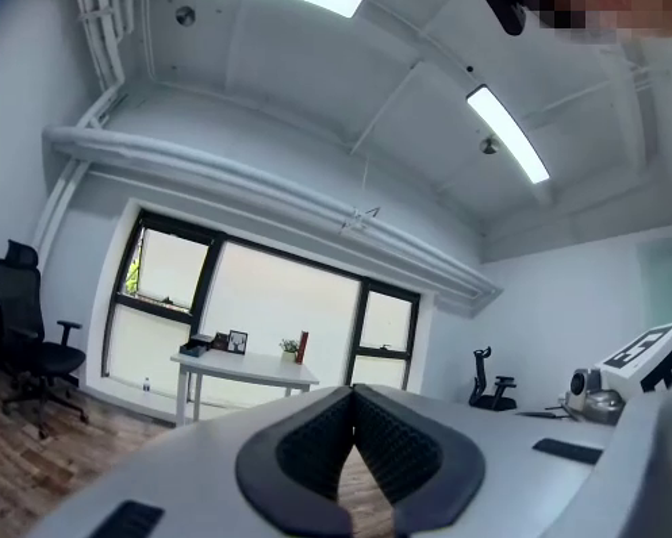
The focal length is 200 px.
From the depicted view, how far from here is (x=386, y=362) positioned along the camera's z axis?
241.5 cm

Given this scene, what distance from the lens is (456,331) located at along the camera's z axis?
2591mm

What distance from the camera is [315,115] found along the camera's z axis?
6.716 ft

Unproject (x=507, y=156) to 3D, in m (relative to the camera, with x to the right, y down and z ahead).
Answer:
(1.985, -1.392, 1.810)

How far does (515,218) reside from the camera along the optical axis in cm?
253.0

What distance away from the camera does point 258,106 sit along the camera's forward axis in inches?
73.39

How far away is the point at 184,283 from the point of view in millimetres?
1828

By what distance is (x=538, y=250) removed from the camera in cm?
208.3

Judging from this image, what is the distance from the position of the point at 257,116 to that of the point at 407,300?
283.6 cm

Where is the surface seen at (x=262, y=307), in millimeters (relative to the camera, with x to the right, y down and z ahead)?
(-748, 385, 2006)

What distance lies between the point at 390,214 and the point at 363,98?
50.30 inches

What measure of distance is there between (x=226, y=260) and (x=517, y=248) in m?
3.829

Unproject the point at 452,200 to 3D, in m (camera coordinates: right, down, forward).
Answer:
(1.745, -1.071, 2.779)

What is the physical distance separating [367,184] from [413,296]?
1587 millimetres

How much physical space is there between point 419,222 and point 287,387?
7.605ft

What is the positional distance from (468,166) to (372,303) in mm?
2140

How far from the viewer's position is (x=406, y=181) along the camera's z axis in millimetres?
2493

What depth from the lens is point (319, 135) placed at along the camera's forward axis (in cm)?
209.7

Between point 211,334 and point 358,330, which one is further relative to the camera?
point 358,330

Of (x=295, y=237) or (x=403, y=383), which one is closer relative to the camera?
(x=295, y=237)
